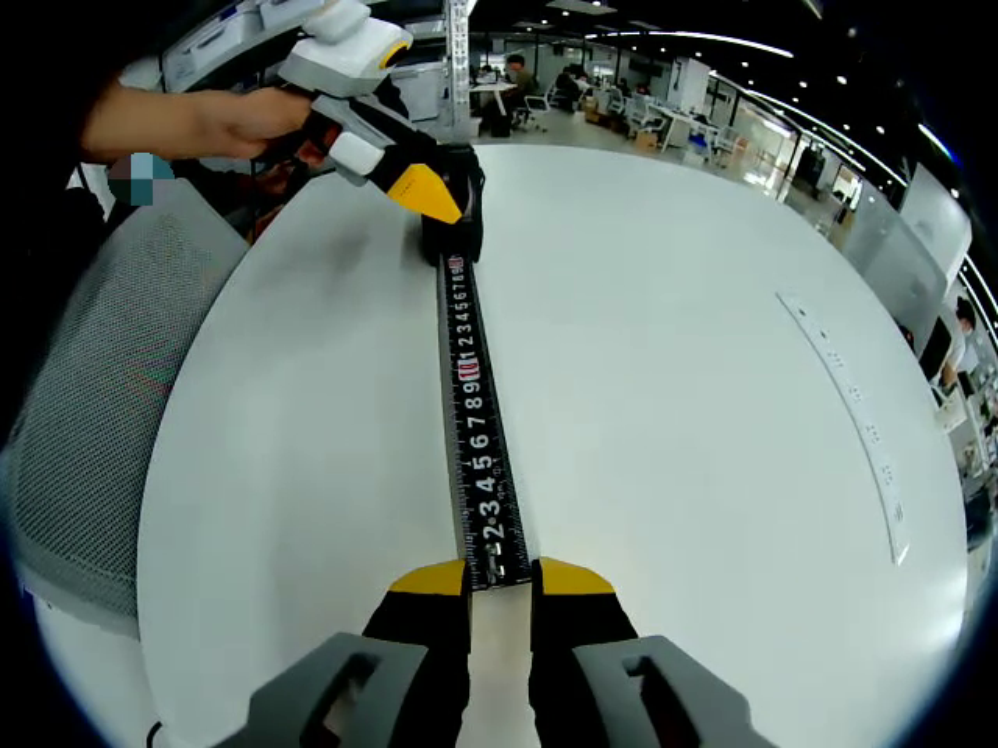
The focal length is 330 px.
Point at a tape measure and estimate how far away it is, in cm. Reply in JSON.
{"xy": [496, 560], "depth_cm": 10.9}
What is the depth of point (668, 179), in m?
0.396
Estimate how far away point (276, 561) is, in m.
0.114
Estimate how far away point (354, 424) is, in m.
0.155
